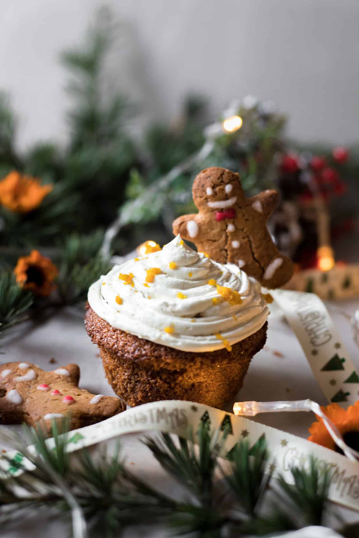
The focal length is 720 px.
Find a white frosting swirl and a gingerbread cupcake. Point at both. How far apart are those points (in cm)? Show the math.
White frosting swirl: pixel (175, 310), depth ≈ 27.2 cm
Gingerbread cupcake: pixel (177, 326), depth ≈ 26.9 cm
Difference across the image ≈ 0.6 cm
Depth difference = 27.2 − 26.9 = 0.3 cm
Distance = √(difference across the image² + depth difference²) = √(0.6² + 0.3²) = 0.7 cm
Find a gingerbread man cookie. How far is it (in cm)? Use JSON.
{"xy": [234, 226], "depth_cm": 31.4}
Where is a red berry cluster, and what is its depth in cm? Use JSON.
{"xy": [317, 173], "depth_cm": 49.7}
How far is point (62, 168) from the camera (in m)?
0.485
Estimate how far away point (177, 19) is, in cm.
56.1
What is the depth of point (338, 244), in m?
0.538
